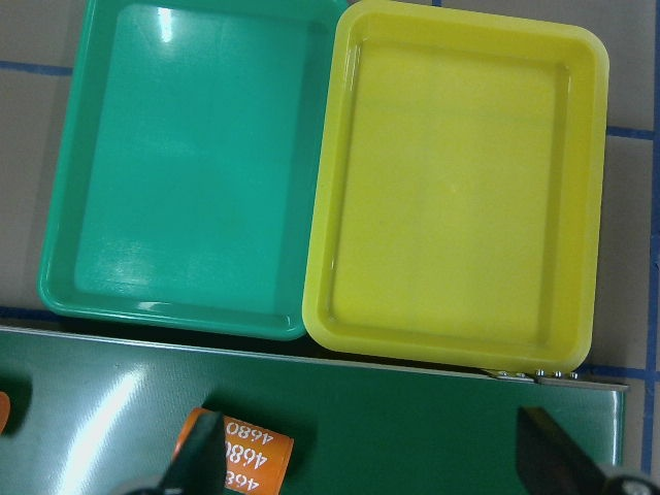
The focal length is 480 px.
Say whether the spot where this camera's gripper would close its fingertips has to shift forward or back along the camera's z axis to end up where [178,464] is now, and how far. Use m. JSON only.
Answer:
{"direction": "back", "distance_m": 0.045}

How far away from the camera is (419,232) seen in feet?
1.512

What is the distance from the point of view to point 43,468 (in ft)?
1.214

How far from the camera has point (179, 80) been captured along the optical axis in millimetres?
469

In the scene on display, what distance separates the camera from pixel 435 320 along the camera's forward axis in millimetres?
453

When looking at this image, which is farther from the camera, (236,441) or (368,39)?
(368,39)

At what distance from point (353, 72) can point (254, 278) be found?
0.222m

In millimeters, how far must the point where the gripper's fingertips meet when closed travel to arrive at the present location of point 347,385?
229

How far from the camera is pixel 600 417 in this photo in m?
0.384

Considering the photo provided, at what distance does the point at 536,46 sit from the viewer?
46.6cm

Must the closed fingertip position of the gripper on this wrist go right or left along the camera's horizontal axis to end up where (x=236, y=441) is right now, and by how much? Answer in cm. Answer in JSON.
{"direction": "left", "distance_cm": 8.4}

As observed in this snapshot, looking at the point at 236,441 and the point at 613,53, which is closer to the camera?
the point at 236,441

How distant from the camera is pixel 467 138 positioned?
47.0 centimetres

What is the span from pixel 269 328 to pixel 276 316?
2.2 centimetres

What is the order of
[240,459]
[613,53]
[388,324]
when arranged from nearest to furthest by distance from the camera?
[240,459] < [388,324] < [613,53]

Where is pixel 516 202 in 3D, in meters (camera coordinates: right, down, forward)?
(0.179, -0.044, 0.466)

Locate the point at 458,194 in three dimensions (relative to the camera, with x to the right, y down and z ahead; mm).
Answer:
(122, -52, 465)

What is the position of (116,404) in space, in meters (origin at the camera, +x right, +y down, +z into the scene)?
(-0.170, 0.124, 0.377)

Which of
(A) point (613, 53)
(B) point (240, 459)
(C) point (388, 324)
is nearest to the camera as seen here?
(B) point (240, 459)

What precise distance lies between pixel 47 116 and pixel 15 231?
116mm

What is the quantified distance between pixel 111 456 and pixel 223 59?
36.8 cm

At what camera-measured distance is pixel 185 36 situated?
473 mm

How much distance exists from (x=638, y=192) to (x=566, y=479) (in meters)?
0.450

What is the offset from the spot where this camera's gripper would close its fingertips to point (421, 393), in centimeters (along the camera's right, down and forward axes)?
(5.9, 5.9, 22.3)

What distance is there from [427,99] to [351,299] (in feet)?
0.690

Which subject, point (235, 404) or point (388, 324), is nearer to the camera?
point (235, 404)

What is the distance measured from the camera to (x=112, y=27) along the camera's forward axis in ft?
1.539
